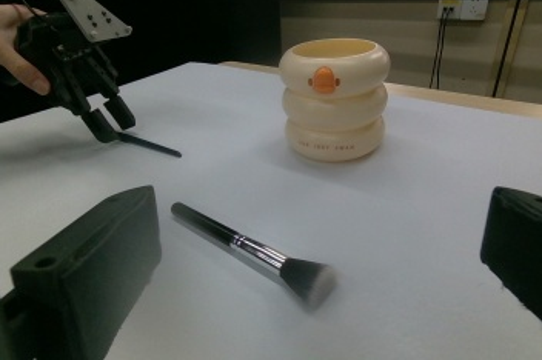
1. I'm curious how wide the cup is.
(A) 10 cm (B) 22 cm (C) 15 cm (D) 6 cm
A
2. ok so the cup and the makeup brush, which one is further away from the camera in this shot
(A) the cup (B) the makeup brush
A
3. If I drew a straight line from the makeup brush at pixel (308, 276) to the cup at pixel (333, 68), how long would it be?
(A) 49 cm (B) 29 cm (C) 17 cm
C
